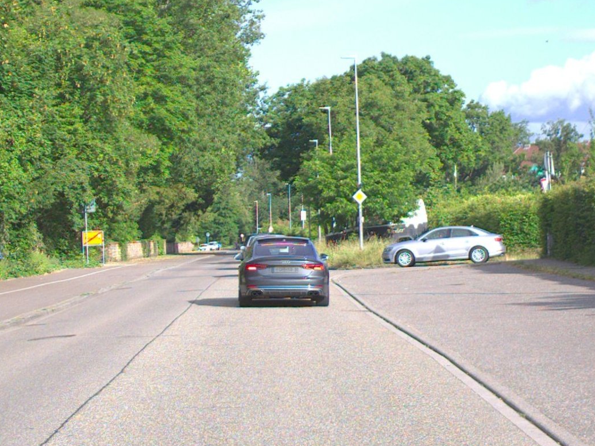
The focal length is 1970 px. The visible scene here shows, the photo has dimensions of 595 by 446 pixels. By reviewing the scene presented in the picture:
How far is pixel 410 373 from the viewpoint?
801 inches

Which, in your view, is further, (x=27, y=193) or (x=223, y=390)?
(x=27, y=193)

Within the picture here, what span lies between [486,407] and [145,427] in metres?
3.36

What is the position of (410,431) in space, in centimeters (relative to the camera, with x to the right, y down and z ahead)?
(84, 155, 1469)

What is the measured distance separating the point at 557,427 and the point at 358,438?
1723mm

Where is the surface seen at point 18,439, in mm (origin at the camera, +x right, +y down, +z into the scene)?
(-2049, 1580, 14400)

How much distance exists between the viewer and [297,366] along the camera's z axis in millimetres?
21791

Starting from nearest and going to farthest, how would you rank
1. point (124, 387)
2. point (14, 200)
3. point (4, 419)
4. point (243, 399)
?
point (4, 419)
point (243, 399)
point (124, 387)
point (14, 200)

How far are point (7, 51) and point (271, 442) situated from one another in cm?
5398

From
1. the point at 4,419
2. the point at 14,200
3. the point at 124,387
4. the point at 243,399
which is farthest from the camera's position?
the point at 14,200

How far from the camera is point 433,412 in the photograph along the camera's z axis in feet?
53.1

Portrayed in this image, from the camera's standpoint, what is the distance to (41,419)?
627 inches

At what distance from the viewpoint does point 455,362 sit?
22.4 meters

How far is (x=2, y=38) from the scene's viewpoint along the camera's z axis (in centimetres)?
6699

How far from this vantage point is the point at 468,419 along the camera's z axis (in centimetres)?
1572

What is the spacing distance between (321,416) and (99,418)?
1779 mm

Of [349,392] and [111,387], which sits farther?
[111,387]

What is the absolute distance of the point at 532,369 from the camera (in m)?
20.4

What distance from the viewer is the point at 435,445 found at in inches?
550

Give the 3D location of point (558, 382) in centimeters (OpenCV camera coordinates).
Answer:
(248, 151, 1872)

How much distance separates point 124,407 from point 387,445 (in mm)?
3666

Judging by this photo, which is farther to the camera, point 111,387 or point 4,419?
point 111,387

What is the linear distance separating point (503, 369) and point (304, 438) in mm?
6680
